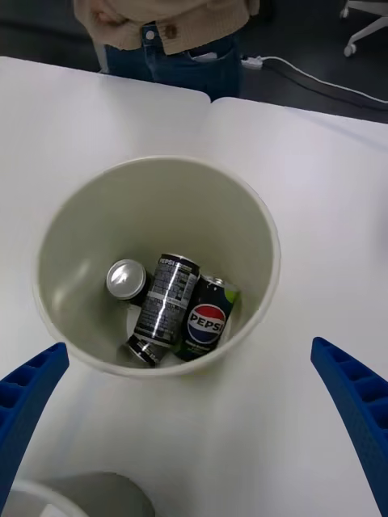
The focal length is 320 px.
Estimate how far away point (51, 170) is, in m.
0.605
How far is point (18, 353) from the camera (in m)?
0.451
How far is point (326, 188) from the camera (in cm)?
56.0
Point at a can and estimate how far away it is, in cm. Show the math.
Position in the image: (128, 279)
Edges: (122, 300), (134, 260)
Apparent span = √((134 − 122)² + (300 − 260)²) = 42 px
Real span ≈ 5.1 cm
Distance = focal length × real span ÷ apparent span = 320 × 5.1 ÷ 42 = 38.9 cm
